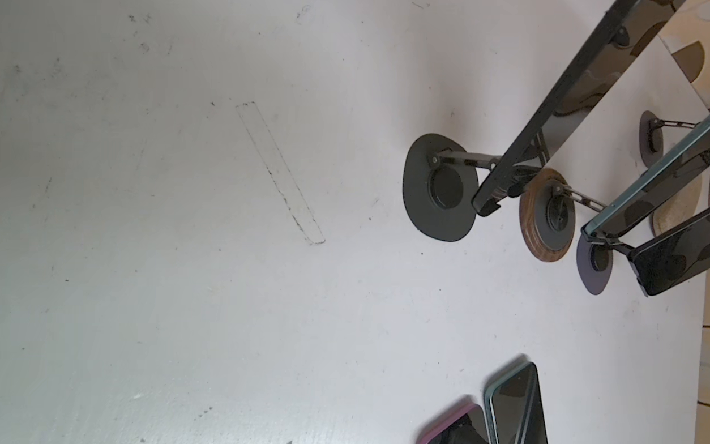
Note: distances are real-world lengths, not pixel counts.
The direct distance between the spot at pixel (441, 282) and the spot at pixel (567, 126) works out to 0.15 meters.
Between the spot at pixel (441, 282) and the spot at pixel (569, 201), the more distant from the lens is the spot at pixel (569, 201).
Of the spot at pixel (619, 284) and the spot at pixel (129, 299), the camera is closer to the spot at pixel (129, 299).
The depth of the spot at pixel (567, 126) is 0.22 meters.
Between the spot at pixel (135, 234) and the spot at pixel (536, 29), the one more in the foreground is the spot at pixel (135, 234).
